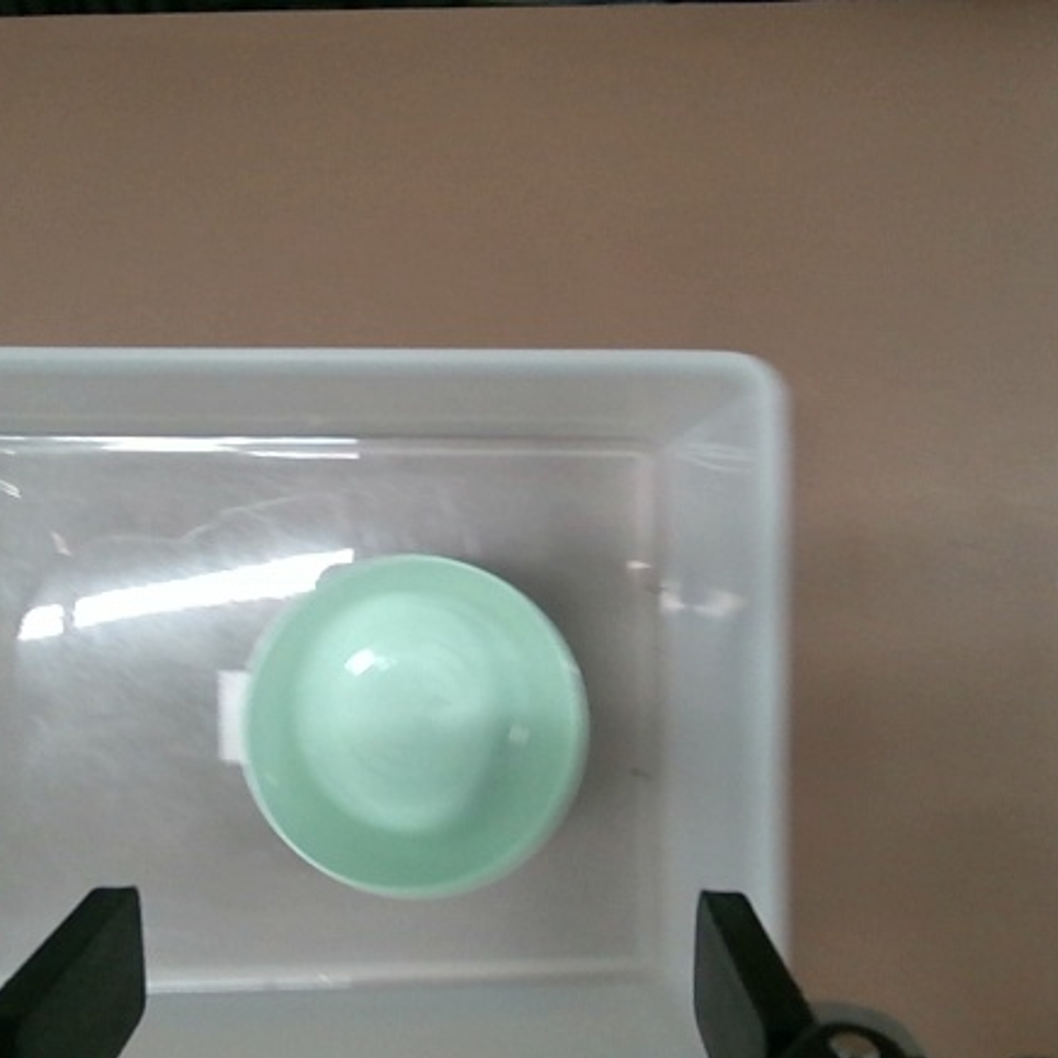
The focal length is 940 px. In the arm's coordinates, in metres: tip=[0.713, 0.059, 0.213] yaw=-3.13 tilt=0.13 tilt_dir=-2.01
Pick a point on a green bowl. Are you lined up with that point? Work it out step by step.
Green bowl: pixel (416, 724)
Spot straight below the gripper: (423, 765)
Offset right in the picture ≈ -0.003 m
Offset up in the picture ≈ 0.017 m
Picture right, in the arm's axes = (cos(yaw), sin(yaw)) = (cos(-3.13), sin(-3.13)) = (-1.000, -0.012)
Picture up, in the arm's axes = (-sin(yaw), cos(yaw)) = (0.012, -1.000)
Move = offset right × picture right + offset up × picture up = -0.003 × (-1.000, -0.012) + 0.017 × (0.012, -1.000) = (0.003, -0.017) m
Target = tip + move = (0.713, 0.059) + (0.003, -0.017) = (0.716, 0.042) m
Distance to move = √(0.003² + (-0.017)²) = 0.017 m
Lined up (within 0.02 m)? 0.017 < 0.02, so yes
